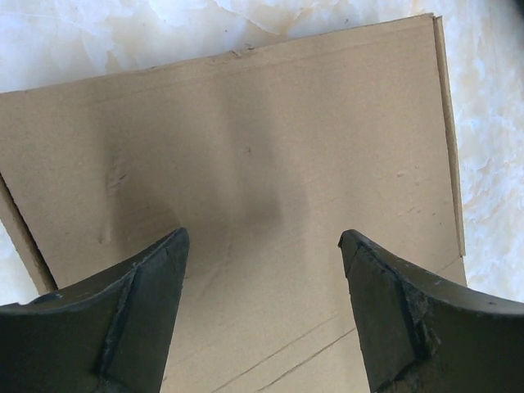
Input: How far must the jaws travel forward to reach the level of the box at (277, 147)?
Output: approximately 1.8 inches
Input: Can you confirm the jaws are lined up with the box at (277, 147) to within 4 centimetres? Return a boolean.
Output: true
